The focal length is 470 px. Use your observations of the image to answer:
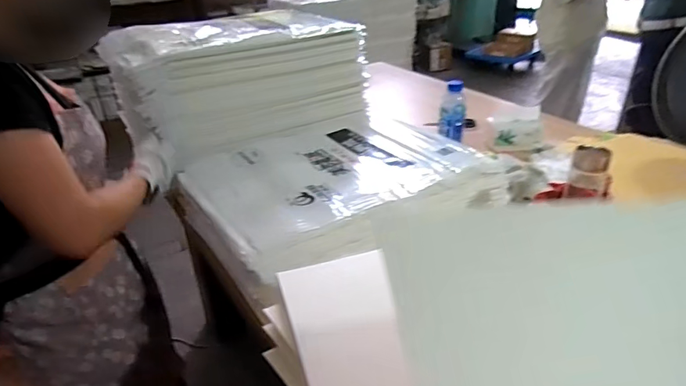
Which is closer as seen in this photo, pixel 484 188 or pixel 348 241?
pixel 348 241

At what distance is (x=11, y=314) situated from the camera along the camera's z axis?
2.458 feet

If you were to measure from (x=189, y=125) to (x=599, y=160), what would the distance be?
893 mm

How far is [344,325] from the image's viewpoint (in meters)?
0.634

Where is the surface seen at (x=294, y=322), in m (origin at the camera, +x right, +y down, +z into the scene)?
(-0.065, 0.175, 0.622)

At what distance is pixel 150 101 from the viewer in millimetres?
1073

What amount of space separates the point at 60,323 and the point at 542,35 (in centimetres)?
259.9

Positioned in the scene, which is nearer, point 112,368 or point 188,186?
point 112,368

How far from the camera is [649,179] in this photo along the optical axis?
4.289 feet

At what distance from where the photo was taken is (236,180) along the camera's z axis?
3.324ft

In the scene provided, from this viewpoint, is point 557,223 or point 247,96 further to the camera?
point 247,96

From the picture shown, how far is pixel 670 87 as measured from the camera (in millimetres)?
1334

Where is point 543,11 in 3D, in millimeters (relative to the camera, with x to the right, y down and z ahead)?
(1047, -945, 2479)

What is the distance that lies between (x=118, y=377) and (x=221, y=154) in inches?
21.54

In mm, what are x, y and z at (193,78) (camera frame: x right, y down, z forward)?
(-352, -269, 1110)

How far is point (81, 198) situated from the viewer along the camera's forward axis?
2.175 feet

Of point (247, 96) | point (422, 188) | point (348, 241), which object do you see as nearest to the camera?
point (348, 241)

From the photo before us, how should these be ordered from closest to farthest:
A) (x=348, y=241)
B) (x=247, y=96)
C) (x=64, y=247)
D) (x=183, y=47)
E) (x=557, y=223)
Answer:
(x=557, y=223), (x=64, y=247), (x=348, y=241), (x=183, y=47), (x=247, y=96)

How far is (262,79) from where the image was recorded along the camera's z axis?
1236mm

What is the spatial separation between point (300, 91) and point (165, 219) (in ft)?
2.605

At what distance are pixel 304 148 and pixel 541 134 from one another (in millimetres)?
693

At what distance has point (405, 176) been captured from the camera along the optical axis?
101.6 cm

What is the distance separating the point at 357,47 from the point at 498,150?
19.30 inches
